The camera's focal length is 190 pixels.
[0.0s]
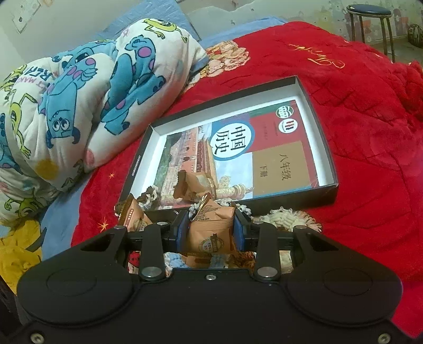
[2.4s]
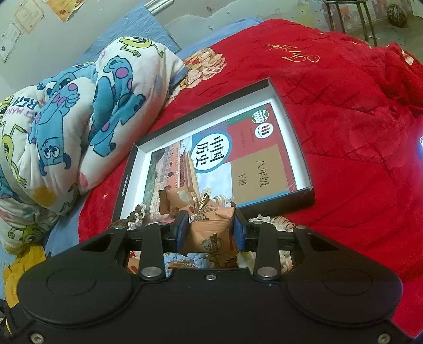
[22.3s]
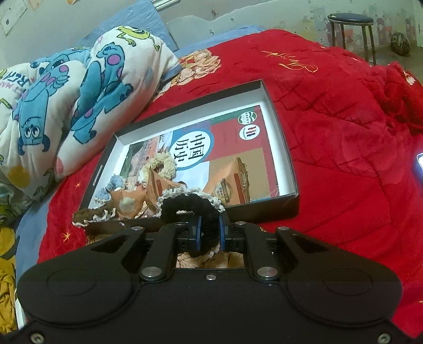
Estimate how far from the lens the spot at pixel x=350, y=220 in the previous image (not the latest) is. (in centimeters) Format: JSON {"estimate_cm": 15.5}
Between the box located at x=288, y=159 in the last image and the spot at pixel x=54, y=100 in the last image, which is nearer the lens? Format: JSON {"estimate": "box located at x=288, y=159 in the last image"}
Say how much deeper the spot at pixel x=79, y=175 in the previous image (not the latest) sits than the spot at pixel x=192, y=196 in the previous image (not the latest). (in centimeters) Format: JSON {"estimate_cm": 21.5}
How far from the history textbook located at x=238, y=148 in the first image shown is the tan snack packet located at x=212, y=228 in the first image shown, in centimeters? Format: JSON {"estimate_cm": 19.2}
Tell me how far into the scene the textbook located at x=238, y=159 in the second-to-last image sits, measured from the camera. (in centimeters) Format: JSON {"estimate_cm": 28.5}
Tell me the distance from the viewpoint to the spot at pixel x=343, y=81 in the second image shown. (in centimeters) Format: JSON {"estimate_cm": 22.9}
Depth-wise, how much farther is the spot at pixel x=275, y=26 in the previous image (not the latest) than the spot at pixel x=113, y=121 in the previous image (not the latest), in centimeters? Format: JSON {"estimate_cm": 8.0}
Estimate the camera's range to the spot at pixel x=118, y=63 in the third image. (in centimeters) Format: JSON {"estimate_cm": 39.2}
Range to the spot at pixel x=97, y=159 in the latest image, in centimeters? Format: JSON {"estimate_cm": 42.9}
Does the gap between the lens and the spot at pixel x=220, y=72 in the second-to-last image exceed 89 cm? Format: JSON {"estimate": false}
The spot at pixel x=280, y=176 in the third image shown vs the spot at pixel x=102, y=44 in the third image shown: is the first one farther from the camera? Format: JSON {"estimate": false}
